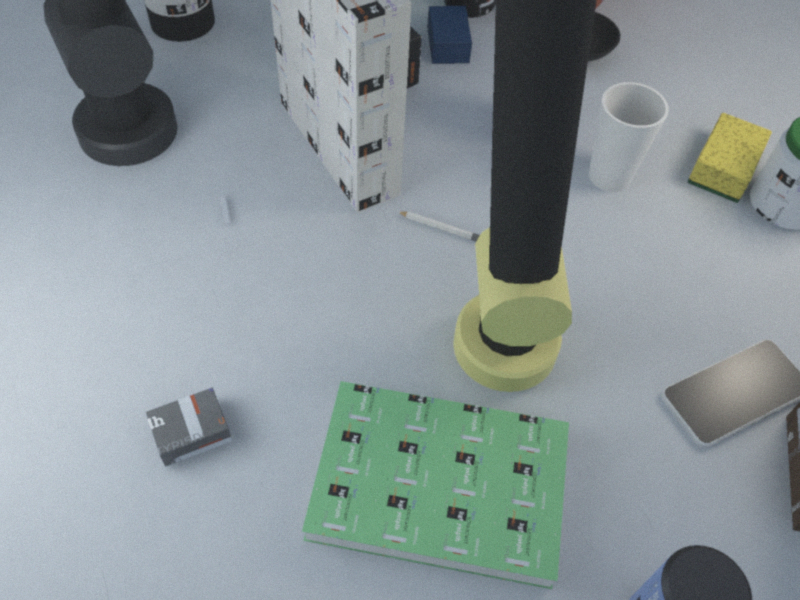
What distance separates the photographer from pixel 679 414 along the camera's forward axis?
2.657ft

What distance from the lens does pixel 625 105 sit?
95.0cm

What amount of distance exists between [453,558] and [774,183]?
0.561 metres

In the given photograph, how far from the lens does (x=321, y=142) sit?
96.8cm

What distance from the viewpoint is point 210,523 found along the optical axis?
73.9 centimetres

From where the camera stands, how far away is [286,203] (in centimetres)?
95.8

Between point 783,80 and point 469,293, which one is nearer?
point 469,293

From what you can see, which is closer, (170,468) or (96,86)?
(170,468)

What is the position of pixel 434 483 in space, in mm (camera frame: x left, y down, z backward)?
(-31, 165, -742)

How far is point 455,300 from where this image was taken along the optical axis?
88.8 cm

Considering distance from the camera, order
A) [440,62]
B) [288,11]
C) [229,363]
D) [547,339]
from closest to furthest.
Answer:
[547,339], [229,363], [288,11], [440,62]

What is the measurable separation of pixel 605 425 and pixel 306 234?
385 mm

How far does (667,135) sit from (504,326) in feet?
1.492

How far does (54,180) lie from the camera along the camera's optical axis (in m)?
0.965

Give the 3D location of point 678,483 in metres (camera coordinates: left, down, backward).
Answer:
(-0.262, 0.172, -0.777)

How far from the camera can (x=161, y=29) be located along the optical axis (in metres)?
1.104

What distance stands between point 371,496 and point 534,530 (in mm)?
145

